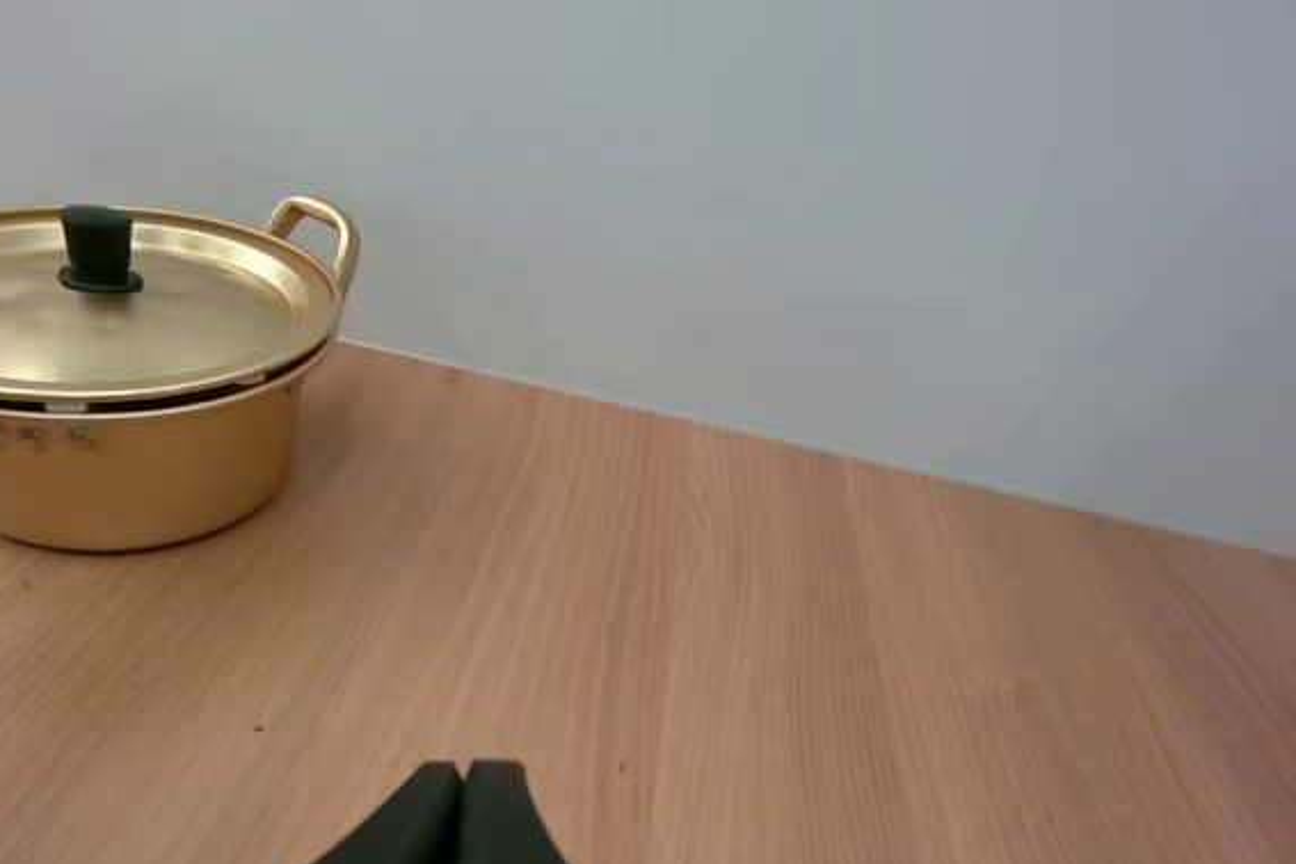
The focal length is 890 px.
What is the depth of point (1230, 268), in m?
0.400
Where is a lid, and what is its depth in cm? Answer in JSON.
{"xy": [78, 302], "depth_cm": 30.7}
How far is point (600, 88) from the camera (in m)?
0.396
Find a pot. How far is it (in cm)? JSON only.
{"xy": [94, 366], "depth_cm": 28.1}
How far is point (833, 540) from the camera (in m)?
0.415
